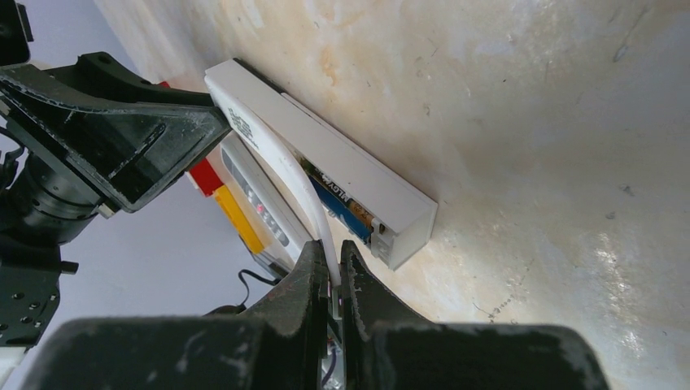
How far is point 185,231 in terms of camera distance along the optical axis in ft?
2.33

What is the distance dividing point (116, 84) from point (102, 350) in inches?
10.19

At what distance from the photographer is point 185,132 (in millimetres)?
202

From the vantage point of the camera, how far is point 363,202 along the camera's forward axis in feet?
0.43

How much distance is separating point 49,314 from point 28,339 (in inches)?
0.94

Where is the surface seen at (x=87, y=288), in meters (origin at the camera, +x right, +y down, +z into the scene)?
(-0.473, 0.168, 0.638)

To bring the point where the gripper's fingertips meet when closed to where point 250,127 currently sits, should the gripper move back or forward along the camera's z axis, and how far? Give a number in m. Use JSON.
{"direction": "forward", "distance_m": 0.027}

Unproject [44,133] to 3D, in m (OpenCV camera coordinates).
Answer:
(-0.175, -0.037, 0.202)

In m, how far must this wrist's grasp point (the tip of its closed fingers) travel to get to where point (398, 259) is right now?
0.03

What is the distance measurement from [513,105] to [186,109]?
0.17 m

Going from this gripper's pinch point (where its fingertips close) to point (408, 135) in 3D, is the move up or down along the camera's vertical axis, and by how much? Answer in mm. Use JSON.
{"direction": "up", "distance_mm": 42}

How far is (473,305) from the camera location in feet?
0.50

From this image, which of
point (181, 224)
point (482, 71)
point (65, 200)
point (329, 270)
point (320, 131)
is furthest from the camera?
point (181, 224)

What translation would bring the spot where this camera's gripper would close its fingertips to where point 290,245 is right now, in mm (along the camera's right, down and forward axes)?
(-45, 22, 162)

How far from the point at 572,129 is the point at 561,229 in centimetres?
3.0

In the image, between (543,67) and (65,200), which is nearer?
(543,67)

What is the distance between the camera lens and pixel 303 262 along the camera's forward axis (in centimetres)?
11.2

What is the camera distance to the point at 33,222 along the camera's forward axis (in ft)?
0.84

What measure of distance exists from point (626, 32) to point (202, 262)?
77.4 centimetres

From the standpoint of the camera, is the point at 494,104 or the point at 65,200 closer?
the point at 494,104

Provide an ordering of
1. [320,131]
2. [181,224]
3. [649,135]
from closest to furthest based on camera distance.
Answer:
[649,135] → [320,131] → [181,224]

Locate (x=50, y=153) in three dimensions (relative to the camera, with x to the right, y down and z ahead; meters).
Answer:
(-0.173, -0.026, 0.203)

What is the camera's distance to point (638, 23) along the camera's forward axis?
58 millimetres

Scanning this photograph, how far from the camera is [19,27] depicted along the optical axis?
8.87 inches

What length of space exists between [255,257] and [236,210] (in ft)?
0.62

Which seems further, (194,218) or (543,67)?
(194,218)

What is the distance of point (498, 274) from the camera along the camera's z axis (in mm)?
126
